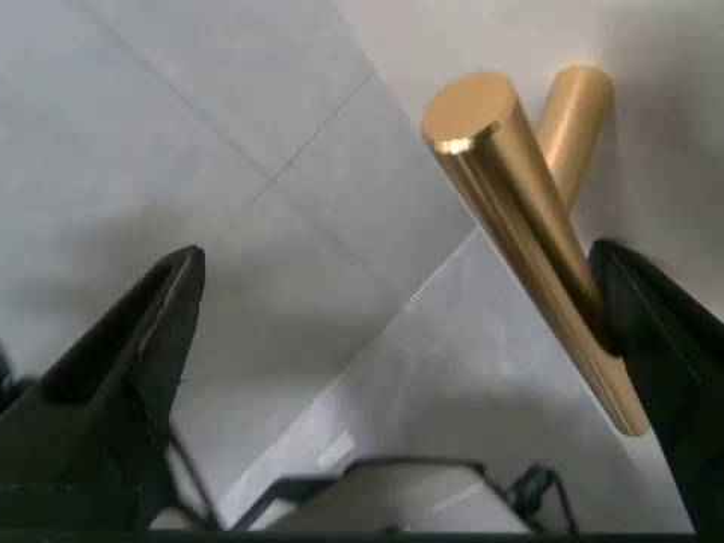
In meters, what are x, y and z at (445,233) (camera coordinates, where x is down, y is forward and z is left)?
(-0.062, 0.800, -0.135)

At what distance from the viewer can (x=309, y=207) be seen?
2.163ft

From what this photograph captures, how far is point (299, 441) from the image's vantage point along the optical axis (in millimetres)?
912

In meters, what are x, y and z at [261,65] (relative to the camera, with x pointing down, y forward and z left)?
(-0.223, 0.530, 0.109)

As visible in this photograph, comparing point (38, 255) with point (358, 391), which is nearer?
point (38, 255)

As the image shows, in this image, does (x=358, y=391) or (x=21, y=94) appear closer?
(x=21, y=94)

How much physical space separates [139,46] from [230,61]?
0.088 m

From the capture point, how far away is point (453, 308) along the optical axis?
0.870 m

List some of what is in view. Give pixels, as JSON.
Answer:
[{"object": "handle", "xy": [543, 257]}]

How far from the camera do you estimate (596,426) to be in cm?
67.1

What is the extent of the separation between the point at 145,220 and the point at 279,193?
0.163 meters

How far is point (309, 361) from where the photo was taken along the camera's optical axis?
83.1 cm

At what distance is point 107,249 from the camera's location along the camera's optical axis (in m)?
0.569

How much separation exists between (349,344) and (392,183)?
30.0cm

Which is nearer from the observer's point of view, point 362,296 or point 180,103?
point 180,103

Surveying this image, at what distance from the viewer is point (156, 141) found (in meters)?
0.526

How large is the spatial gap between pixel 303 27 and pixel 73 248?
35.4 cm

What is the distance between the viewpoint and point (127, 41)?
1.523ft
